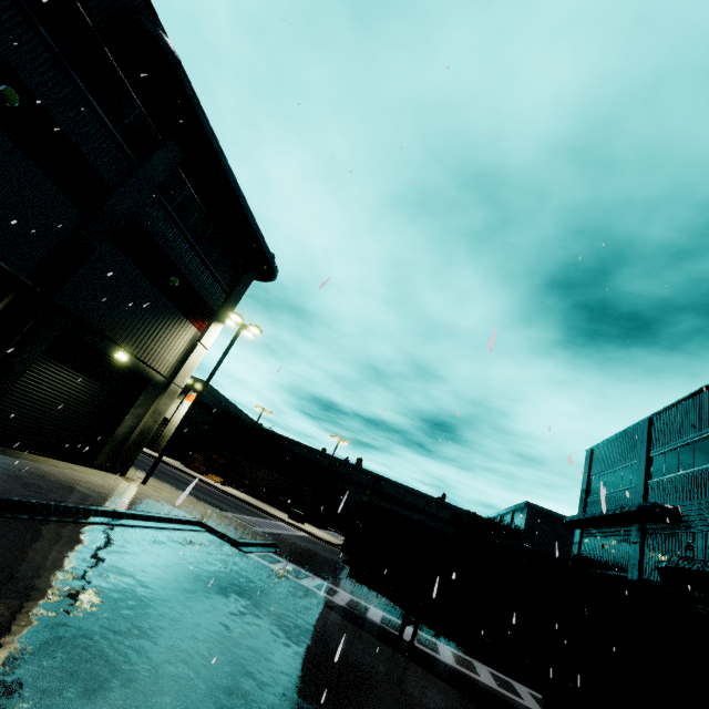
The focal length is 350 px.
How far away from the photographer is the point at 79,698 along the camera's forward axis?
12.7ft

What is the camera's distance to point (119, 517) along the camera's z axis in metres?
10.8

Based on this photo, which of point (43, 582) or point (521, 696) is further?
point (521, 696)

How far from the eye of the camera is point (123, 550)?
873 cm

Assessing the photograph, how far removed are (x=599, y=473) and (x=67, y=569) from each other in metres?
31.5

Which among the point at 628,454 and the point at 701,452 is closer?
the point at 701,452

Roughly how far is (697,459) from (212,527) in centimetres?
2295

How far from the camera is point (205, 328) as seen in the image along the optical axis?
19719 millimetres

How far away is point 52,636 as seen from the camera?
464 cm

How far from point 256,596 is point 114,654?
219 inches

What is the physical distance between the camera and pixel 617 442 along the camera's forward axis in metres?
25.4

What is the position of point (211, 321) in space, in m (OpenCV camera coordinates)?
(-8.05, -1.83, 19.89)

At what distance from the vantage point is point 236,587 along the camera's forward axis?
384 inches

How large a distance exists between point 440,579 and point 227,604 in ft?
21.3

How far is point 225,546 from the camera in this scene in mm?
13852

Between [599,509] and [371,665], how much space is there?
78.0 ft

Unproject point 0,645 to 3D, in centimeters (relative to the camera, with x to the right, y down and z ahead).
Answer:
(-411, 338, 412)

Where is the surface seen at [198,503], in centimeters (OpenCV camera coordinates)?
(-864, 827, 1967)

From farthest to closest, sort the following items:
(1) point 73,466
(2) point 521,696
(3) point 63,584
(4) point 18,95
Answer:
1. (1) point 73,466
2. (2) point 521,696
3. (4) point 18,95
4. (3) point 63,584

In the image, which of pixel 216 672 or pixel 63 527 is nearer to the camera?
pixel 216 672

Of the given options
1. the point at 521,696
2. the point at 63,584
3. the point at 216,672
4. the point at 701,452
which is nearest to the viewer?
the point at 216,672

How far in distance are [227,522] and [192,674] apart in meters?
13.8

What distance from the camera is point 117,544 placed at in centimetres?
892
